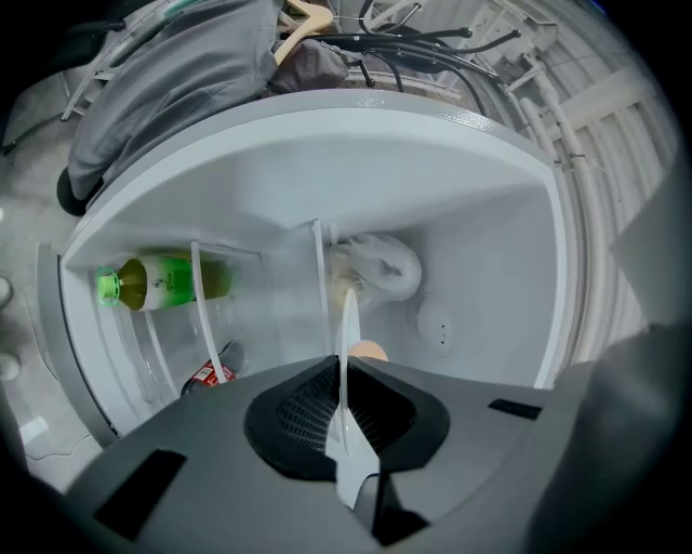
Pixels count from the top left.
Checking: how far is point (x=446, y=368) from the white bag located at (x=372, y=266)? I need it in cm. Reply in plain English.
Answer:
Best guess: 25.0cm.
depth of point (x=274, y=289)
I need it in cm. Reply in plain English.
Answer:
Its depth is about 47.5cm.
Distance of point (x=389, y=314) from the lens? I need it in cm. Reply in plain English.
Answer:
Estimated at 49.0cm.
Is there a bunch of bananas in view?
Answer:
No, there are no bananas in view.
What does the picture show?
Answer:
A gripper reaches into an open white fridge holding a bottle with a green cap, another item with a red label, and a white plastic bag.
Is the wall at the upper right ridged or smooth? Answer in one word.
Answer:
Ridged
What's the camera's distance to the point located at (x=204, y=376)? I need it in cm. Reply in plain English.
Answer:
About 27.3cm.
